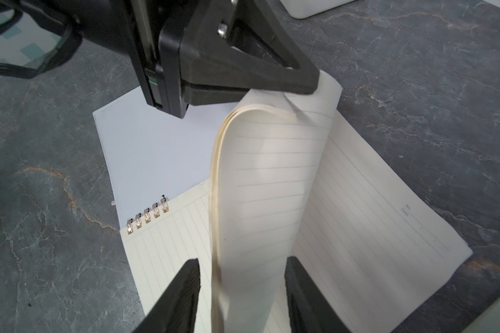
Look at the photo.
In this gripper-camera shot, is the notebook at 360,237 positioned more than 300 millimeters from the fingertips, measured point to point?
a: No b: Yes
a
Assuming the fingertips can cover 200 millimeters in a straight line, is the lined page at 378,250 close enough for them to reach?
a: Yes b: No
a
